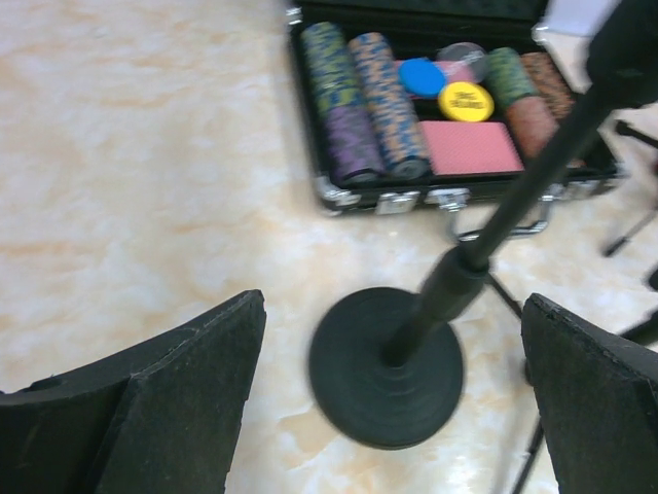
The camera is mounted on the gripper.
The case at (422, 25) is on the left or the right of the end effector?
Right
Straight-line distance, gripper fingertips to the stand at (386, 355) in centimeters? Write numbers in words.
Fifteen centimetres
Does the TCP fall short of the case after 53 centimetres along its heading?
No
